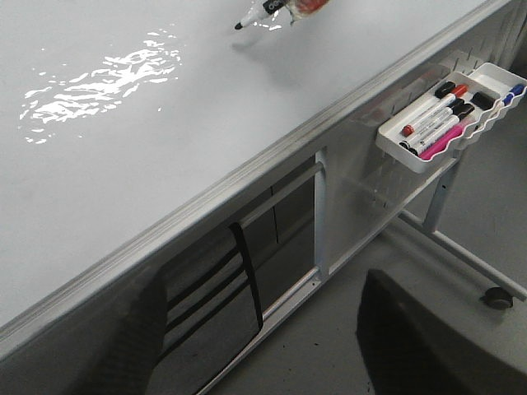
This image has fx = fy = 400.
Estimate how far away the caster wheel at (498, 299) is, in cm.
107.3
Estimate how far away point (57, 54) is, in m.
0.277
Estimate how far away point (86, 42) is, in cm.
28.5
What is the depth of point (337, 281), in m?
1.169
